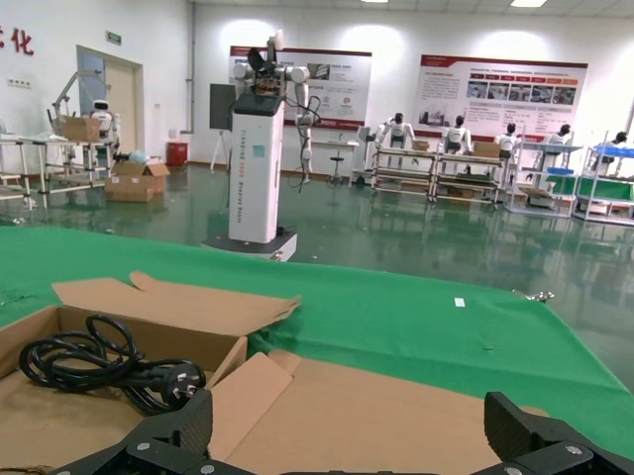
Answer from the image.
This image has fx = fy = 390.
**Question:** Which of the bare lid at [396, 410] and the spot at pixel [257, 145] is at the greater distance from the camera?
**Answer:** The spot at pixel [257, 145].

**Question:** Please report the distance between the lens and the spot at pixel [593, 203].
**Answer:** 527 cm.

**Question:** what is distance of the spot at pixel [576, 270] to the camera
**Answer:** 338 cm.

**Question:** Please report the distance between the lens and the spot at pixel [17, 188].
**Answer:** 431 cm.

